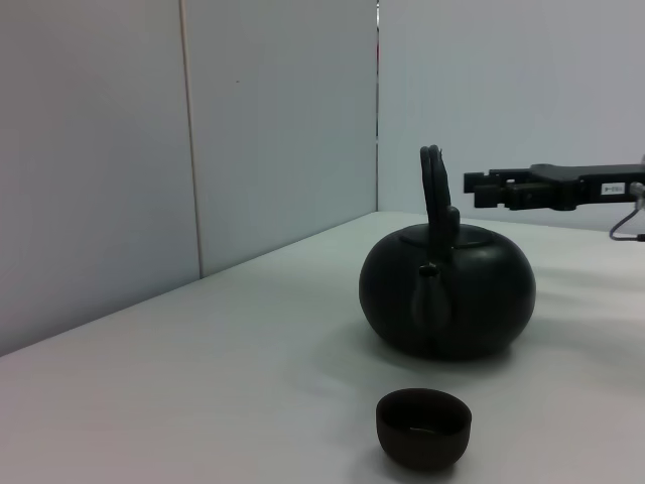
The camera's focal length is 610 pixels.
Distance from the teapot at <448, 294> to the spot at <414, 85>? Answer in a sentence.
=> Measured point to point, the spot at <414, 85> and the teapot at <448, 294> are 58.2 centimeters apart.
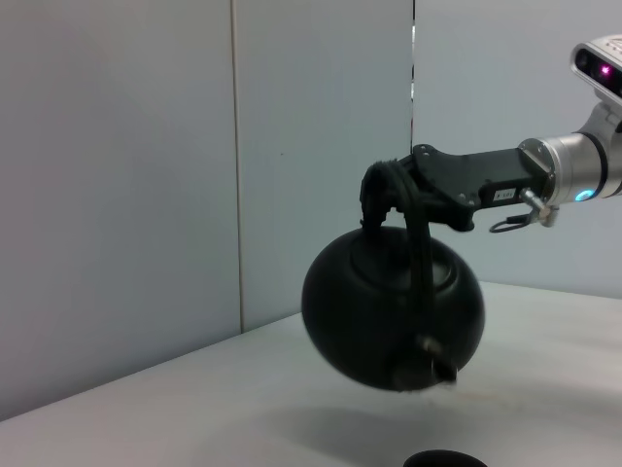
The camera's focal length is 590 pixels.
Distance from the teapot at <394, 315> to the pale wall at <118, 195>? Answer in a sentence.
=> Measured point to point, the pale wall at <118, 195> and the teapot at <394, 315> are 31.7 centimeters apart.
